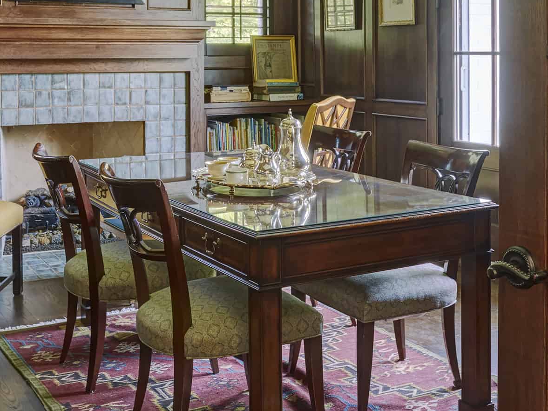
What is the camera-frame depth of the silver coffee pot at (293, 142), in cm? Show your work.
Edge pixels: (289, 111), (307, 181)
Physical span across the view ≈ 27.1 cm
Apparent span = √((307 - 289)² + (181 - 111)²) = 72 px
Focal length ≈ 780 px
Depth = focal length × physical span / apparent span = 780 × 27.1 / 72 = 293.6 cm
